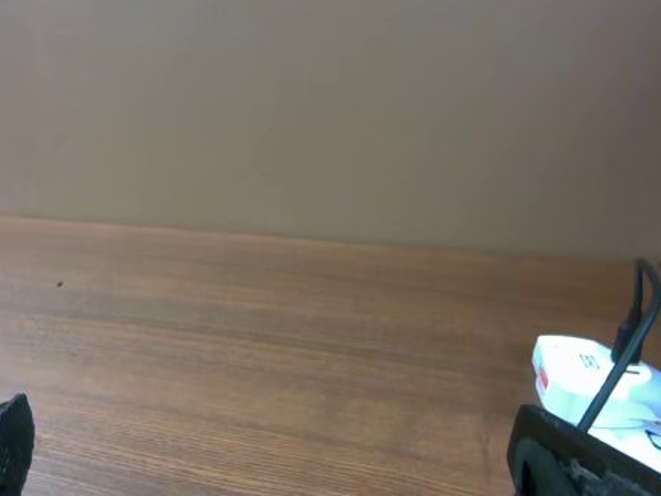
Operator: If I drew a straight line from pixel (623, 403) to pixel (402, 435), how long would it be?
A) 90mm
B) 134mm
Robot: B
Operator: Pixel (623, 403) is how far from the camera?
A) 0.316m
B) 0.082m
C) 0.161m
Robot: A
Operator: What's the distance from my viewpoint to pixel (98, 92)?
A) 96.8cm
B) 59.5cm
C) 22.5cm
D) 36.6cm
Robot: B
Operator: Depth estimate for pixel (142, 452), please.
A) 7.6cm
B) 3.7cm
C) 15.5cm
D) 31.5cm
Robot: D
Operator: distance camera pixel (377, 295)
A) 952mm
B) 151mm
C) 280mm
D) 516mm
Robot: D
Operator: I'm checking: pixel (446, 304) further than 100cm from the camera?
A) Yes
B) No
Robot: B
